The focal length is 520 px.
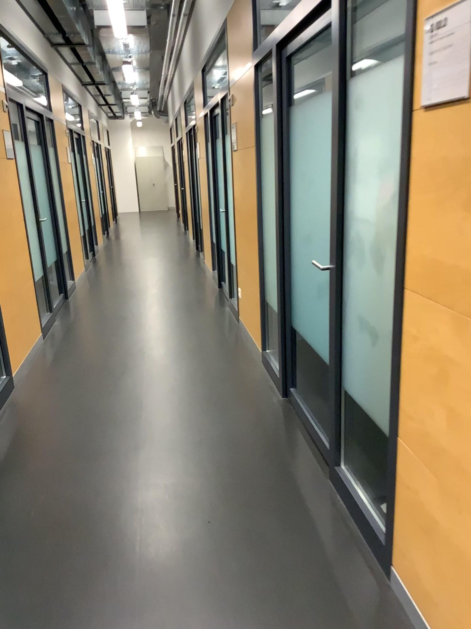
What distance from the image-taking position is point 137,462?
2660mm

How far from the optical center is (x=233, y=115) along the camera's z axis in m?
4.02

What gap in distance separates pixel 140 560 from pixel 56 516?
1.64 ft

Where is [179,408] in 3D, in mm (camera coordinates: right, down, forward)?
(-346, 625, 3246)

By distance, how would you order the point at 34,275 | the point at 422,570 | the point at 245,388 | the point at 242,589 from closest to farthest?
the point at 422,570 → the point at 242,589 → the point at 245,388 → the point at 34,275

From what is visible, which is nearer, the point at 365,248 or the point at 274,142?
the point at 365,248

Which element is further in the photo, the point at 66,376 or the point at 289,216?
the point at 66,376

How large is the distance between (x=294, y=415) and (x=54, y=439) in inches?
54.7

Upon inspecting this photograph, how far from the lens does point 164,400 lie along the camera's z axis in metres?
3.35

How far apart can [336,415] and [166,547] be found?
1.25 meters

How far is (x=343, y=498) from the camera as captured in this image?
2.23 meters

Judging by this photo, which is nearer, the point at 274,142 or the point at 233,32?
the point at 274,142

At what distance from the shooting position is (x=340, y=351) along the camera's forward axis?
7.32 feet

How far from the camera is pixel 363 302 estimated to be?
1987 millimetres

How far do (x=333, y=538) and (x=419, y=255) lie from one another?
123 cm

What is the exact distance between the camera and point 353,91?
1.90 meters

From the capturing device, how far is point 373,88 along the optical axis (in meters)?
1.73

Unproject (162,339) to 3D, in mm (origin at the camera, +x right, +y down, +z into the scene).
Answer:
(-629, 273, 4508)

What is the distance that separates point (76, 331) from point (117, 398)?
1622mm

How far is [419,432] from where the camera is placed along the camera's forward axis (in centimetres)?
152

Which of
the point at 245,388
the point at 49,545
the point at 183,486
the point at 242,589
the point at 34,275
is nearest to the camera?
the point at 242,589

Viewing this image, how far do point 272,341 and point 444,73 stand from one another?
2.36 metres

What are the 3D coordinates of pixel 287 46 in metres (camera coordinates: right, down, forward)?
(0.27, -1.36, 2.71)
